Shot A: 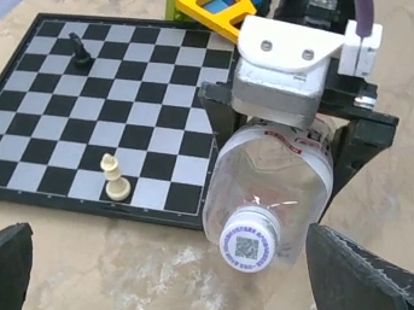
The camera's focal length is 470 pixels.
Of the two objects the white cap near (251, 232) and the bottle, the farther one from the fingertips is the bottle.
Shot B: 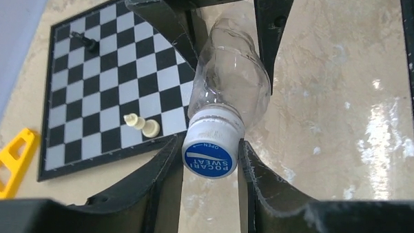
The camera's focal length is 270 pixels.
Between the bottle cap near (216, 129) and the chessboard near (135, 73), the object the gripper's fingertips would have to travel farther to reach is the chessboard.
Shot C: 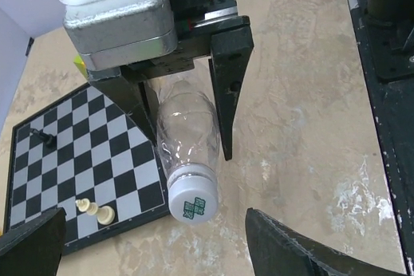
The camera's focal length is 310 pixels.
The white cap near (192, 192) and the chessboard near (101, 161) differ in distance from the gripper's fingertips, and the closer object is the white cap.
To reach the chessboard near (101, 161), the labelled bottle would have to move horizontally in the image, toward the left.
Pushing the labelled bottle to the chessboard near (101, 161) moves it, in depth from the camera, farther
